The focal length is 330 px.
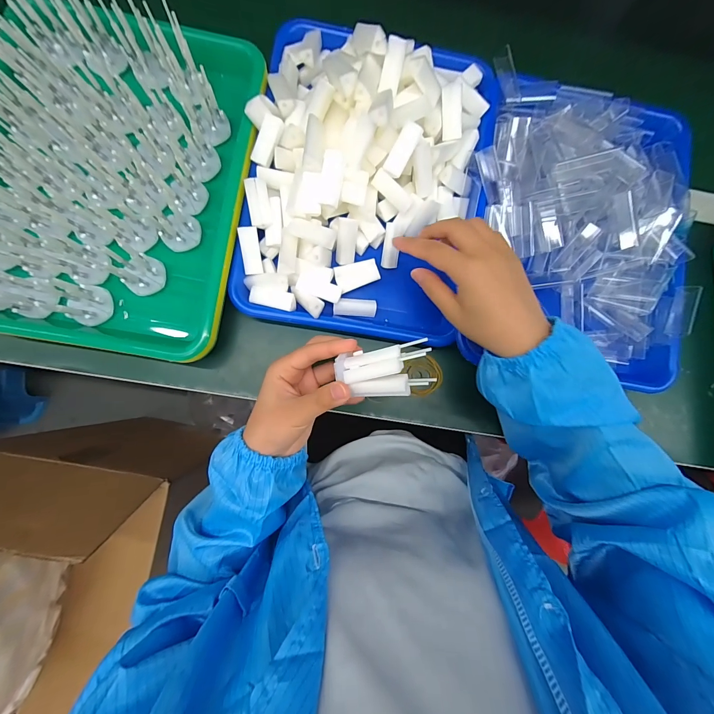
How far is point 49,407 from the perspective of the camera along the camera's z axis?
3.275 ft

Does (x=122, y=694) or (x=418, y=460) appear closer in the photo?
(x=122, y=694)

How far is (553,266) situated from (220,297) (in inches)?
14.26

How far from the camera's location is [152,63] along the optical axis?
335 mm

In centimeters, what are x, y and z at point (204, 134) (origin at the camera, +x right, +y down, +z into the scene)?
(-15.5, -22.8, 33.9)

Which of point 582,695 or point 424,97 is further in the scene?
point 424,97

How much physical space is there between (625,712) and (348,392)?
0.239 m

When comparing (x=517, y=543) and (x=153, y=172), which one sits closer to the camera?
(x=517, y=543)

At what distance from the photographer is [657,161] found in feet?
1.203

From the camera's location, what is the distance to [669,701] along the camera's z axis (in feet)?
0.621

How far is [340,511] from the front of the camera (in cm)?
36.5

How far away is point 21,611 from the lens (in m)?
0.424

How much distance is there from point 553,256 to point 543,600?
32.4cm

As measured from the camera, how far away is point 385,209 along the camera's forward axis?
35.1 cm

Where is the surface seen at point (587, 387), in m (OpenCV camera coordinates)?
(0.186, 0.025, 0.267)

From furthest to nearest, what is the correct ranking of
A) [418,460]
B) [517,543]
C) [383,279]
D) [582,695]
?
[418,460] > [383,279] > [517,543] > [582,695]

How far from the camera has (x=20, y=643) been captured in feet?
1.414

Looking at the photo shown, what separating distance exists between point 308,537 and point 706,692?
0.852 feet

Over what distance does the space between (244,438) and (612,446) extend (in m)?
0.313

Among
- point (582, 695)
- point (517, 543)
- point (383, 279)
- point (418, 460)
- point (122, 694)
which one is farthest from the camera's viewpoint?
point (418, 460)

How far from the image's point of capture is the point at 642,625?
0.750 ft

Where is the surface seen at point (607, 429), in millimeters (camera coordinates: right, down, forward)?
(206, 60, 274)

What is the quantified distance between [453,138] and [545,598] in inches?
16.23
